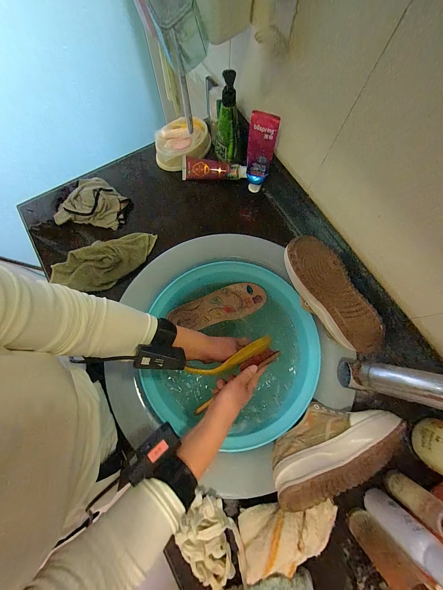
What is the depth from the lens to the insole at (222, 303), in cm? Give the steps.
Edges: (177, 325), (263, 289)
Actual size across the line of sight ≈ 20.5 cm
Size in the image = √((263 - 177)² + (325 - 289)²) = 93 px
Focal length ≈ 220 px
Distance from the camera = focal length × actual size / size in the image = 220 × 20.5 / 93 = 48.5 cm
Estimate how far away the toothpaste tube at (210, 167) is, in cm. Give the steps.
Edges: (182, 168), (246, 168)
Actual size across the line of sight ≈ 15.6 cm
Size in the image = 246 - 182 = 64 px
Distance from the camera = focal length × actual size / size in the image = 220 × 15.6 / 64 = 53.6 cm
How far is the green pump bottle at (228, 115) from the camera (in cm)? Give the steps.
Edges: (227, 69), (226, 162)
Actual size across the line of sight ≈ 19.6 cm
Size in the image = √((227 - 226)² + (162 - 69)²) = 93 px
Distance from the camera = focal length × actual size / size in the image = 220 × 19.6 / 93 = 46.4 cm
